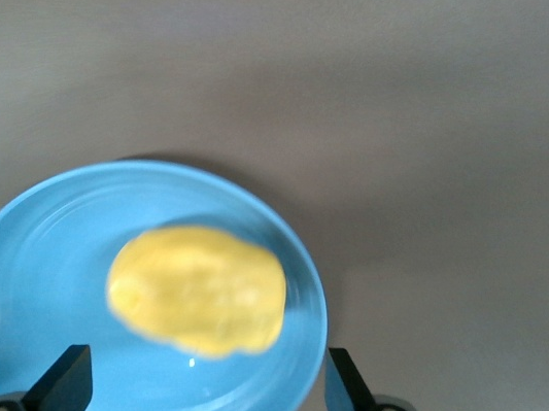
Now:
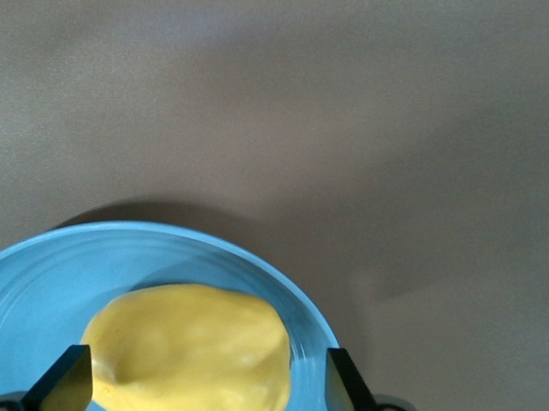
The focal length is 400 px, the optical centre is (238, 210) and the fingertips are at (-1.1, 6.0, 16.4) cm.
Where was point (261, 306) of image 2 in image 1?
[267, 255]
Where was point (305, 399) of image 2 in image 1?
[293, 339]
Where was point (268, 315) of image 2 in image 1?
[272, 262]
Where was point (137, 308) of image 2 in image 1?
[166, 239]
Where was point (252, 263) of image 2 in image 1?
[267, 218]
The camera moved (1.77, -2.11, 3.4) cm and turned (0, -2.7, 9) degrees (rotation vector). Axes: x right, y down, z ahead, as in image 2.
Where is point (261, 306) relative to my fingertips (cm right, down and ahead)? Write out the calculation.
In image 1: (267, 255)
Lens distortion: small
Without the rotation = (267, 255) rotated by (0, 2.7, -9) degrees = (293, 249)
Shift in y = 249 − 306 = -57 px
Pixels from centre = 249 − 210 = 39 px
Depth = (focal length × move down − pixels from centre × move ahead) ÷ shift = (400 × (-2.11) − 39 × 3.4) ÷ (-57) = (-844 − 132.6) ÷ (-57) = -976.6 ÷ (-57) = 17.1 cm
Right of the camera = (x − centre x) × depth ÷ focal length = (261 − 238) × 17.1 ÷ 400 = 1.0 cm
Down from the camera = (y − centre y) × depth ÷ focal length = (306 − 210) × 17.1 ÷ 400 = 4.1 cm
From the fingertips = (right, down, depth) − fingertips = (1.0, 4.1, 17.1) − (-1.1, 6.0, 16.4) = (2.1, -1.9, 0.7) cm
Between the fingers? maybe
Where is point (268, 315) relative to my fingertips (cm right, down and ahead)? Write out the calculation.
In image 1: (272, 262)
Lens distortion: small
Without the rotation = (272, 262) rotated by (0, 2.7, -9) degrees = (299, 255)
Shift in y = 255 − 315 = -60 px
Pixels from centre = 255 − 210 = 45 px
Depth = (focal length × move down − pixels from centre × move ahead) ÷ shift = (400 × (-2.11) − 45 × 3.4) ÷ (-60) = (-844 − 153) ÷ (-60) = -997 ÷ (-60) = 16.6 cm
Right of the camera = (x − centre x) × depth ÷ focal length = (268 − 238) × 16.6 ÷ 400 = 1.2 cm
Down from the camera = (y − centre y) × depth ÷ focal length = (315 − 210) × 16.6 ÷ 400 = 4.4 cm
From the fingertips = (right, down, depth) − fingertips = (1.2, 4.4, 16.6) − (-1.1, 6.0, 16.4) = (2.3, -1.6, 0.2) cm
Between the fingers? maybe
